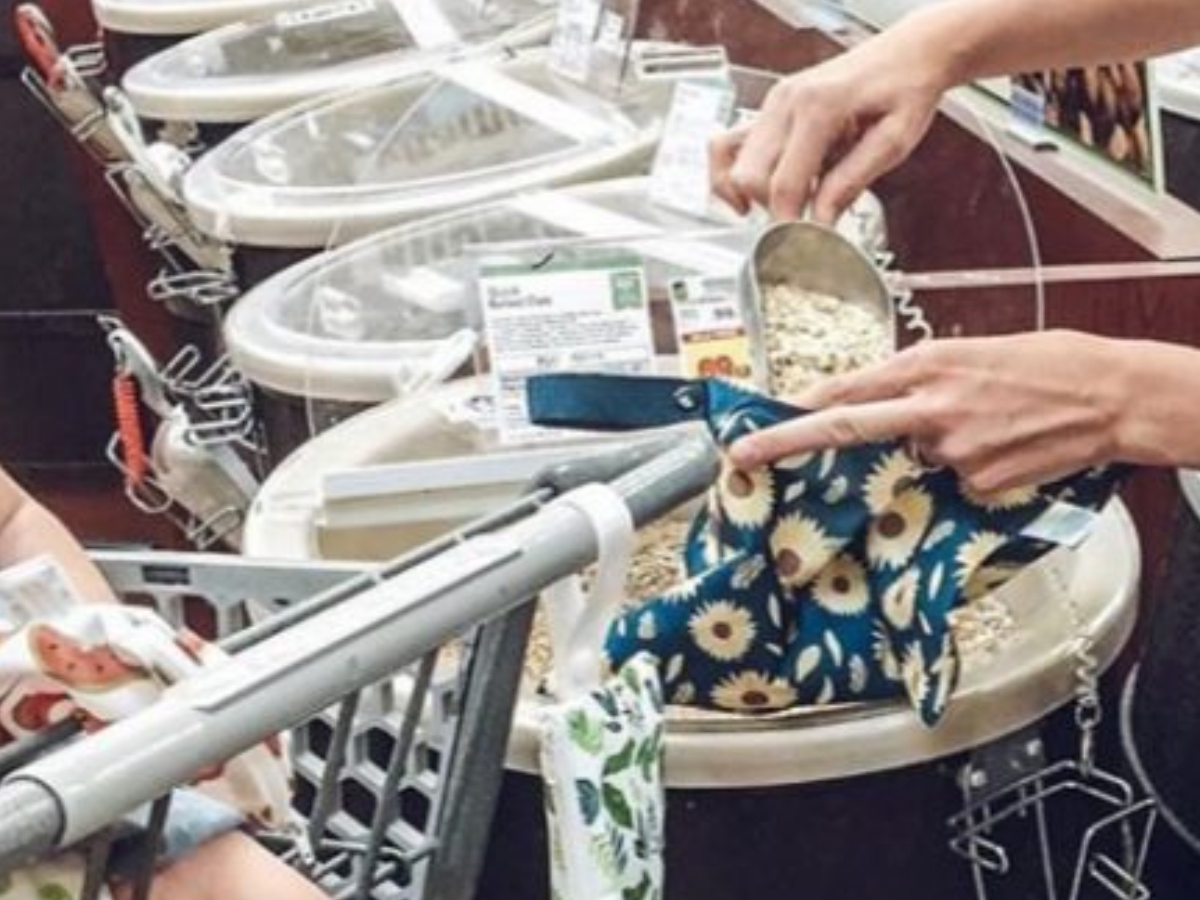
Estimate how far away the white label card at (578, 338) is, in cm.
178.2
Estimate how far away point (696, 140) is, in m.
2.590
